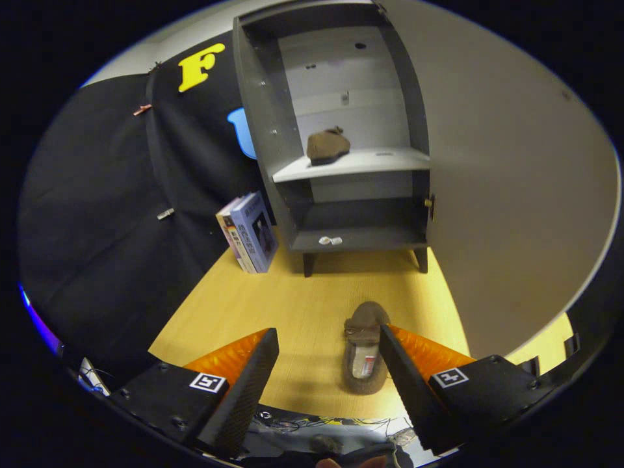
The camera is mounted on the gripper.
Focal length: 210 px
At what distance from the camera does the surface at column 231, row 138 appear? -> ~76.9 centimeters
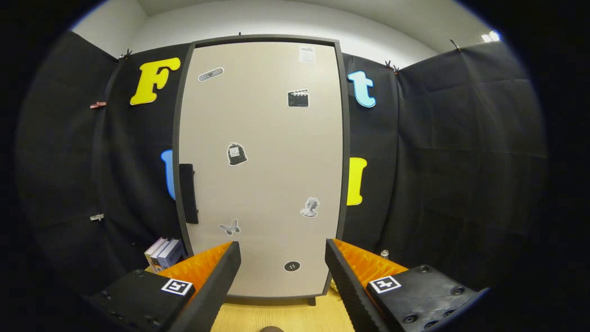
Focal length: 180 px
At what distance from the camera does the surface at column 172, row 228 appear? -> ~78.0 centimeters
